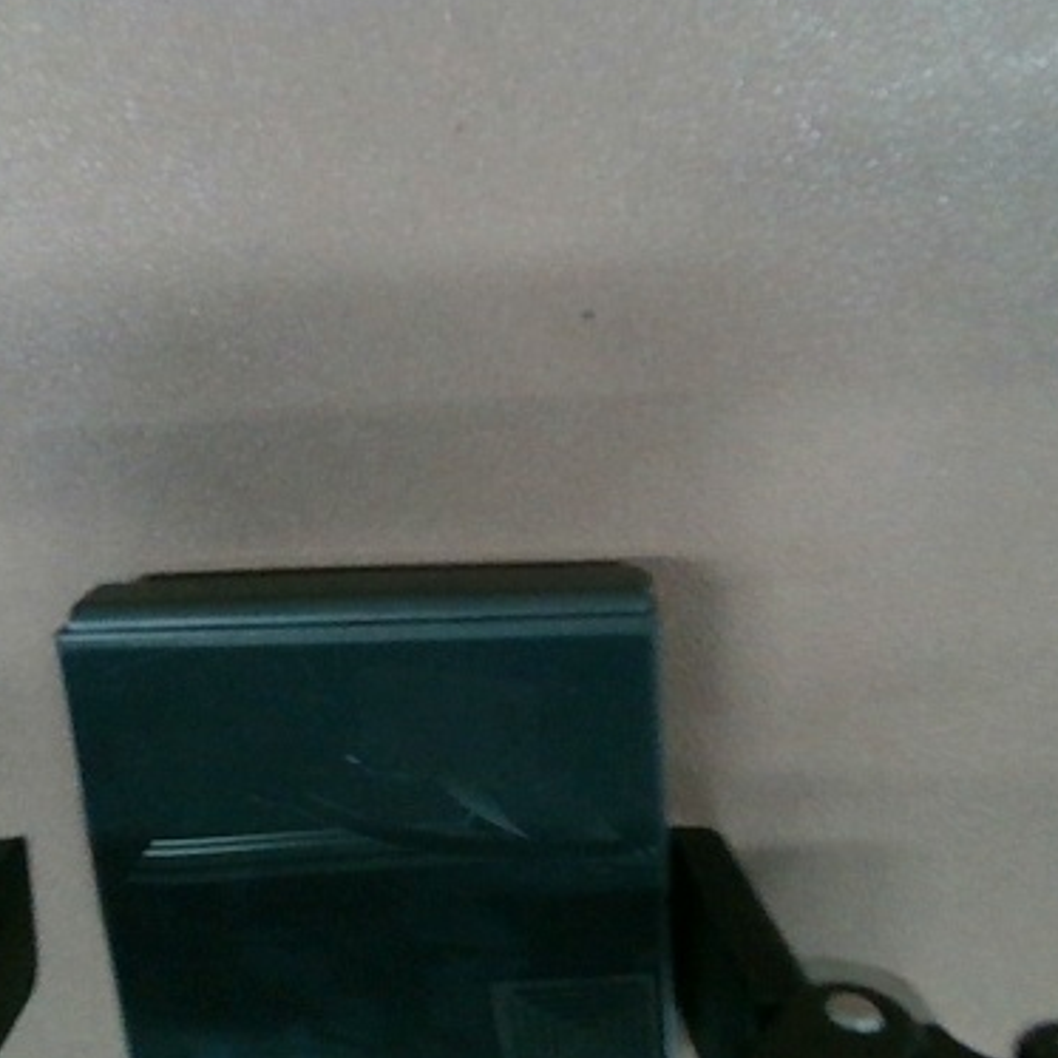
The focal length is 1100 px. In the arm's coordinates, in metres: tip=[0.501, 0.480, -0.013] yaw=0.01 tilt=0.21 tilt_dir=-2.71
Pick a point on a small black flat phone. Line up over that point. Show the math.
Small black flat phone: pixel (372, 823)
Spot straight below the gripper: (348, 857)
Error right in the image ≈ 0.011 m
Error up in the image ≈ 0.025 m
Image right, in the arm's axes = (cos(yaw), sin(yaw)) = (cos(0.01), sin(0.01)) = (1.000, 0.010)
Image up, in the arm's axes = (-sin(yaw), cos(yaw)) = (-0.010, 1.000)
Move = error right · image right + error up · image up = 0.011 · (1.000, 0.010) + 0.025 · (-0.010, 1.000) = (0.011, 0.025) m
Goal = tip + move = (0.501, 0.480) + (0.011, 0.025) = (0.512, 0.505) m
Distance to move = √(0.011² + 0.025²) = 0.027 m
Already lined up (within 0.02 m)? 0.027 ≥ 0.02, so no
